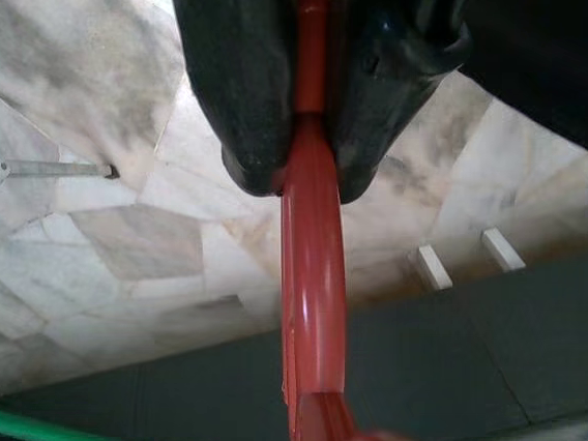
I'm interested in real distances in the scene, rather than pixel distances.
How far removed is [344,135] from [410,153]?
0.969 metres

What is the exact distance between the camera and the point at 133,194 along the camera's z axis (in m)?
0.935

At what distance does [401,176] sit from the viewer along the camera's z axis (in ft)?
3.372

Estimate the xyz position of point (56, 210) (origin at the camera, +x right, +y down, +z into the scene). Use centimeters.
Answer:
(-54.8, -2.3, 93.3)

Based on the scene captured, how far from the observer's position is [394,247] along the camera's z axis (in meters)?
1.193

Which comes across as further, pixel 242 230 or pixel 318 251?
pixel 242 230

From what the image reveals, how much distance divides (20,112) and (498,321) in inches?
41.79

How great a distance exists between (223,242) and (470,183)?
26.10 inches

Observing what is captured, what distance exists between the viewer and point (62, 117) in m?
0.804

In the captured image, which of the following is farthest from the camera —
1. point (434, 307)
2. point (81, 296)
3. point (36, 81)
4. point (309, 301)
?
point (81, 296)

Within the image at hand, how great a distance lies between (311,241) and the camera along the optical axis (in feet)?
0.219

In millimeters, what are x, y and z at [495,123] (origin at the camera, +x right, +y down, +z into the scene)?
(471, -227, 972)

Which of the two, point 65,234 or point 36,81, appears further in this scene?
point 65,234

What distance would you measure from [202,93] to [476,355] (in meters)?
0.914

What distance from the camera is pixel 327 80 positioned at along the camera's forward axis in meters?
0.066

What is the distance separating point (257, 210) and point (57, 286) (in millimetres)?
577

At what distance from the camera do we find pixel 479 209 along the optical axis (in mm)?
1152

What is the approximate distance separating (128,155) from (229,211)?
0.859 ft

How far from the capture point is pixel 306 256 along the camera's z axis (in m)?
0.067

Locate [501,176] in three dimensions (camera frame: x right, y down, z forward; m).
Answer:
(0.542, -0.115, 1.085)

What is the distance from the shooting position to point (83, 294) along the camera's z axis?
1.107 metres

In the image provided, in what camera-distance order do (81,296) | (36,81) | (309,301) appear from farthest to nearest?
(81,296) → (36,81) → (309,301)

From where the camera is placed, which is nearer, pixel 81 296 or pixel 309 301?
pixel 309 301
